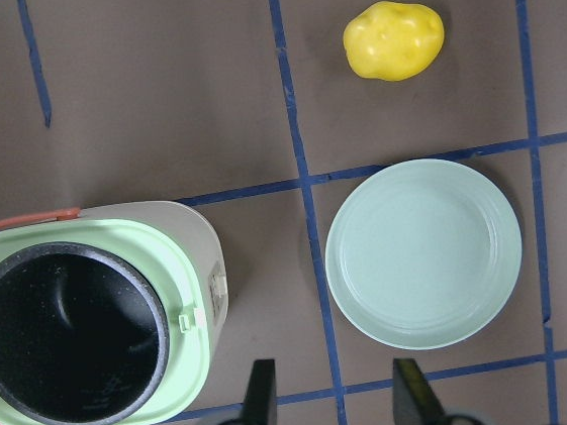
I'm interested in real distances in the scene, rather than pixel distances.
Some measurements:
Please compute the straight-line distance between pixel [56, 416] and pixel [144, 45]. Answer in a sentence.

The straight-line distance between pixel [56, 416] and pixel [144, 45] is 0.340 m.

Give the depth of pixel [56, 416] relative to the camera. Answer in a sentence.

The camera is separated from pixel [56, 416] by 0.352 m.

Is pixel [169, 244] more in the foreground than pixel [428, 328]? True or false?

true

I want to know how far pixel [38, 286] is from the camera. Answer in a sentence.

The distance from the camera to pixel [38, 286] is 0.405 m.

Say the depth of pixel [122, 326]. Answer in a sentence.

The photo places pixel [122, 326] at a depth of 0.459 m.

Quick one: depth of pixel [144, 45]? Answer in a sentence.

In this image, the depth of pixel [144, 45] is roughly 0.470 m.

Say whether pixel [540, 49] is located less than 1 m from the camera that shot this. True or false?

true

